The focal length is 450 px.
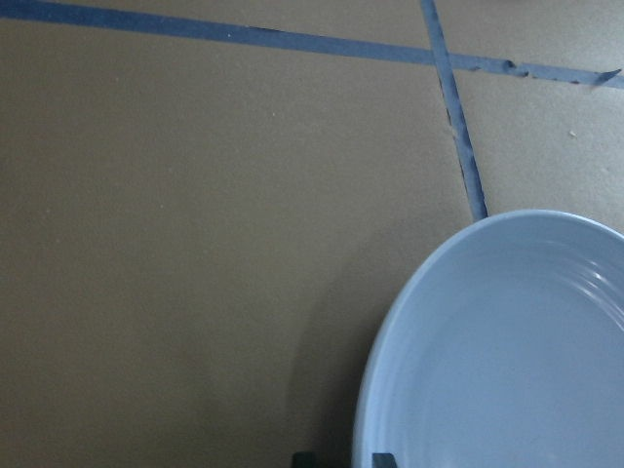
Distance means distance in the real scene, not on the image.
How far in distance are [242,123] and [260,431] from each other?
124 millimetres

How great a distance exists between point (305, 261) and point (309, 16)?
125mm

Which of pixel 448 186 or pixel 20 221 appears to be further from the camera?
pixel 448 186

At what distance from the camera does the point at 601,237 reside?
8.30 inches

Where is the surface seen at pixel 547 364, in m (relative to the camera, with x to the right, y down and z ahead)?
(0.109, 0.059, 0.209)

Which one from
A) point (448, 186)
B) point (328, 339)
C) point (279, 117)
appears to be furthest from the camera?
point (448, 186)

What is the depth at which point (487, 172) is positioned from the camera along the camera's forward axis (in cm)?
23.6

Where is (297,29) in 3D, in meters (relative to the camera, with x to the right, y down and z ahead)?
(-0.007, -0.100, 0.220)

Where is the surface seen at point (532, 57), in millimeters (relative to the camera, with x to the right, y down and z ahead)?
(134, -109, 274)

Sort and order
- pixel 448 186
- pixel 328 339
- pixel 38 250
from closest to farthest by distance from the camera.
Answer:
1. pixel 38 250
2. pixel 328 339
3. pixel 448 186

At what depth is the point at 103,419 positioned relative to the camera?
0.482 feet

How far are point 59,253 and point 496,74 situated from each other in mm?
239

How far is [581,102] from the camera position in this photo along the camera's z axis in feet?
0.910

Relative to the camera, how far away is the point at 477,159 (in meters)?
0.236

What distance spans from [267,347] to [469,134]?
0.505 ft

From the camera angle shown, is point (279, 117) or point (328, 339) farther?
point (279, 117)

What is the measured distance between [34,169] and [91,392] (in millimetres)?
82

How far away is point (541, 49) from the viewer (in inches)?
10.99

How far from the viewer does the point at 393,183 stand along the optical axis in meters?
0.214

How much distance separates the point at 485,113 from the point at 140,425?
0.221 meters

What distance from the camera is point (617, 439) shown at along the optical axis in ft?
0.686

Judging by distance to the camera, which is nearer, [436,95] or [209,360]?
[209,360]

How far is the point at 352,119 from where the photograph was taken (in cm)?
21.7
